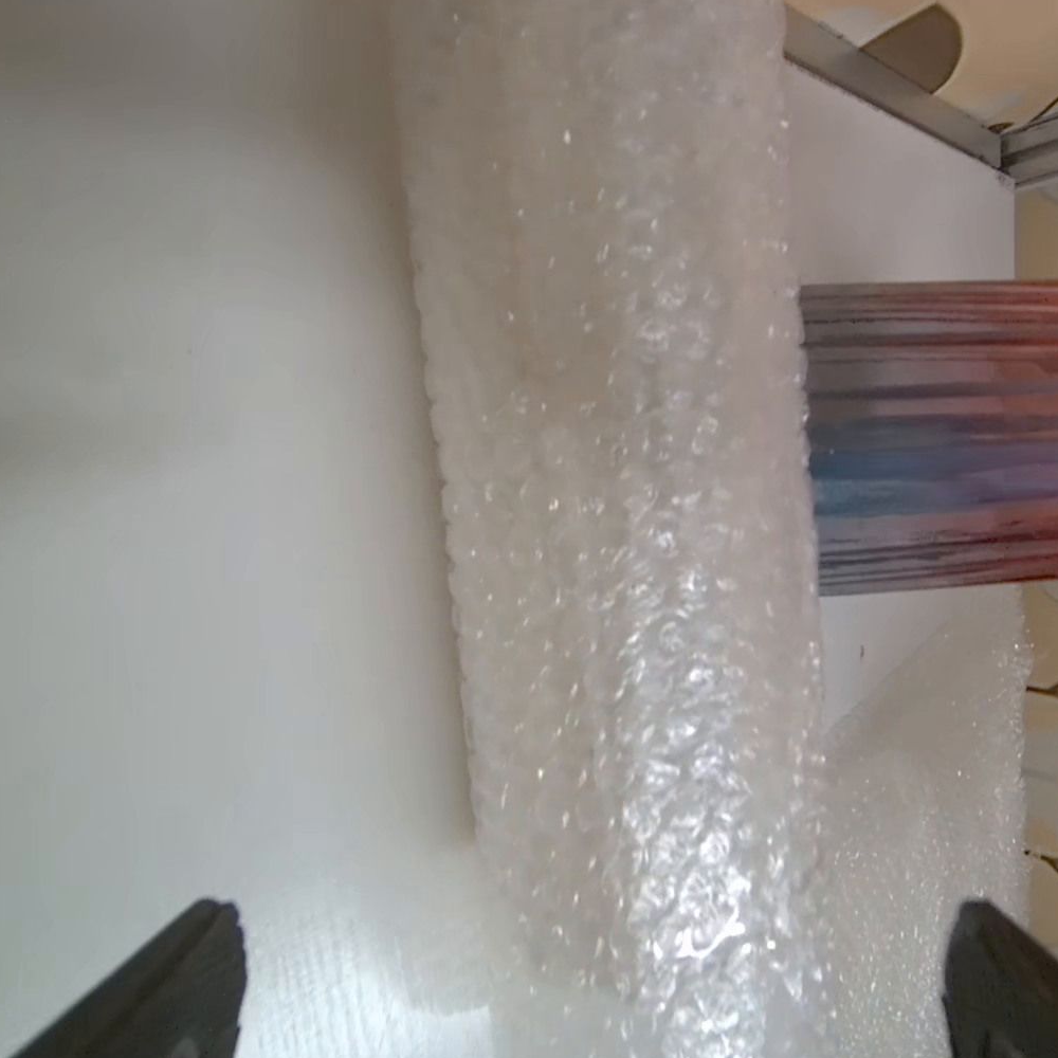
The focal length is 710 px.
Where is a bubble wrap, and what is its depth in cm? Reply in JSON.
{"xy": [587, 47], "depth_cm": 15.0}
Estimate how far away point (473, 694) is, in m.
0.18
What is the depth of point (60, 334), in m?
0.14
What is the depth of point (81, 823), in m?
0.15
